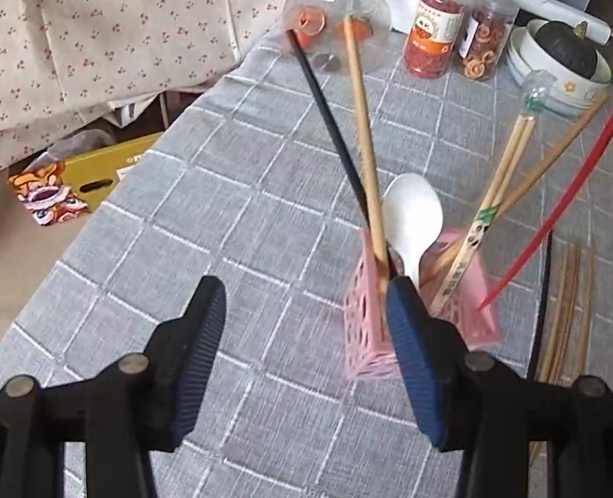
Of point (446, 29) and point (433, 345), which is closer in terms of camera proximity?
point (433, 345)

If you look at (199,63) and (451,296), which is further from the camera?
(199,63)

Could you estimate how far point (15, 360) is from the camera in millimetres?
250

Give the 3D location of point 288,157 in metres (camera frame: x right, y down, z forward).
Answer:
(-0.017, -0.086, 0.372)

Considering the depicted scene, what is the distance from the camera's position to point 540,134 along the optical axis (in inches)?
16.85

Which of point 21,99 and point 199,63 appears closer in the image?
point 21,99

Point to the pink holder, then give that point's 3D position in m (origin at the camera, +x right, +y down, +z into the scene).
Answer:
[374, 330], at (0.034, 0.042, 0.198)

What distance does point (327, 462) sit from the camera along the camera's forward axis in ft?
0.818

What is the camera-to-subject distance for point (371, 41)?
1.573ft

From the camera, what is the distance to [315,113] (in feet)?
1.329

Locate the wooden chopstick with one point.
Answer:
(365, 148)

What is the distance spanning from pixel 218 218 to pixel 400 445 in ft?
0.765

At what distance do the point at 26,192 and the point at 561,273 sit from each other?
70.2 centimetres

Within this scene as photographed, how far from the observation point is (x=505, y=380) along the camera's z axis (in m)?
0.075

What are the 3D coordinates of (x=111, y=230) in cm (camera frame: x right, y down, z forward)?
(-16.9, -1.1, 31.6)

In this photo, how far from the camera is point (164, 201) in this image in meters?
0.335

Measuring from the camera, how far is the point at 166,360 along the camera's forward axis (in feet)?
0.271

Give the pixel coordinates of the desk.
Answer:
(225, 233)

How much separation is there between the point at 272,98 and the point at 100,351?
12.09 inches

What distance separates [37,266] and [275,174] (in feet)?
1.532
